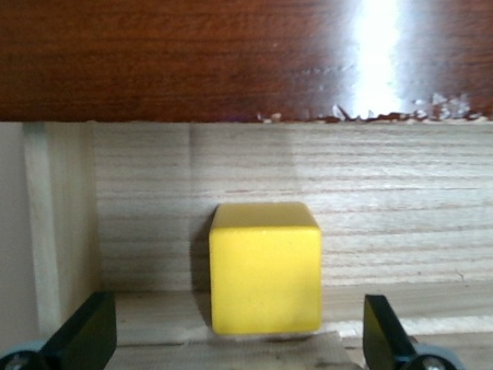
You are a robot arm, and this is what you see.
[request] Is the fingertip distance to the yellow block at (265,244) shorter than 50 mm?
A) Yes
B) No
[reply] A) Yes
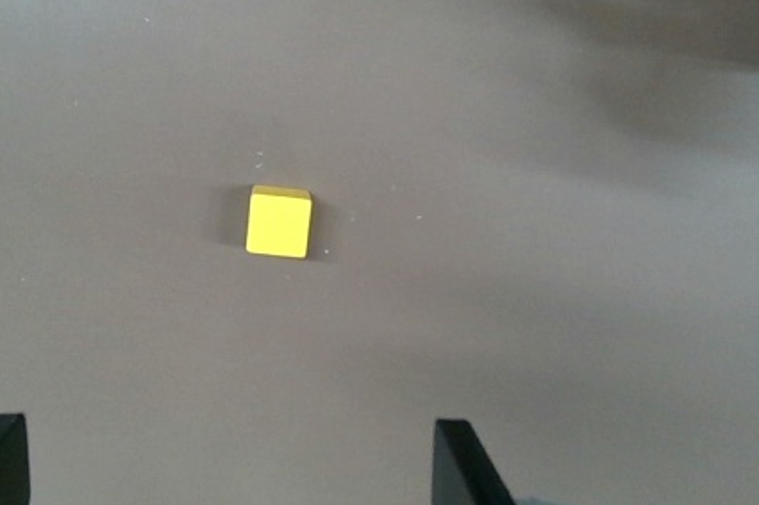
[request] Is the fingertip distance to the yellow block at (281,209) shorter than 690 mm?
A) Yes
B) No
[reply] A) Yes
